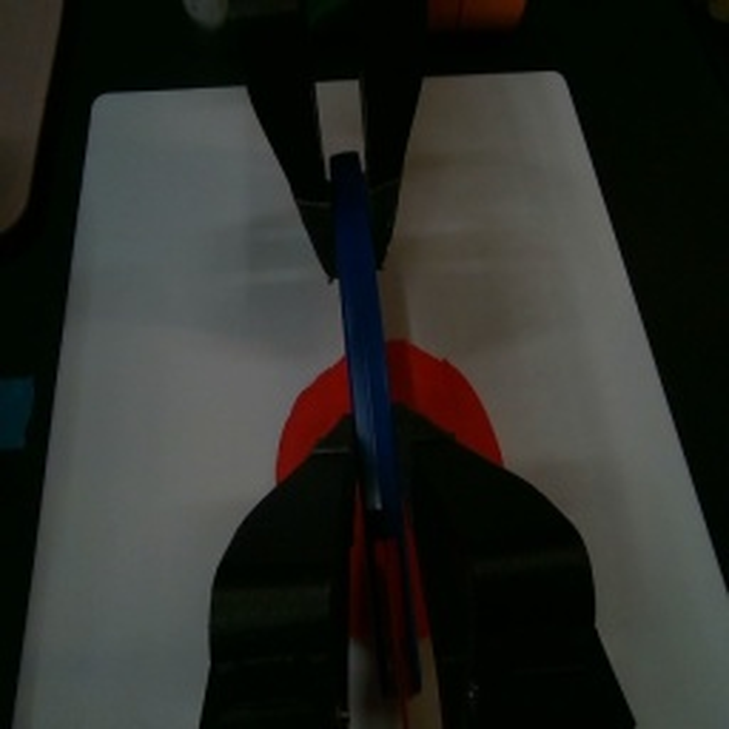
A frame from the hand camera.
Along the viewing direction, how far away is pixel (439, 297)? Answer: ~8.5 inches
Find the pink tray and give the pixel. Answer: not in this picture
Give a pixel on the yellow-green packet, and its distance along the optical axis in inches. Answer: yellow-green packet not visible
